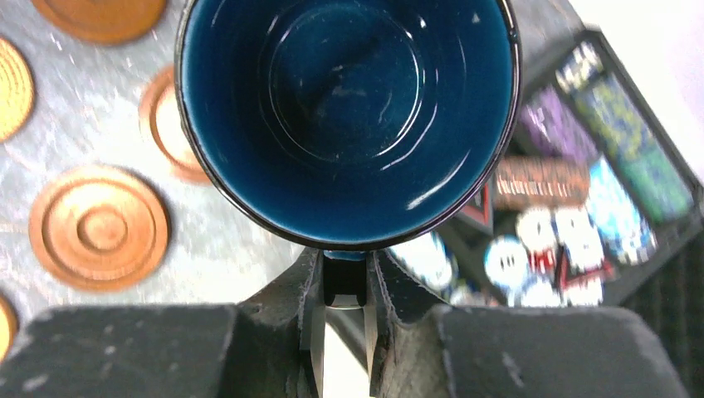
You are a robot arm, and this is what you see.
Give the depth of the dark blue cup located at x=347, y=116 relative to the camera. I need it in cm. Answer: 13.5 cm, roughly.
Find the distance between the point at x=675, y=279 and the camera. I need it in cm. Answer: That's 32.6 cm.
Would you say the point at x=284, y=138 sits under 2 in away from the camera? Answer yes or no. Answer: No
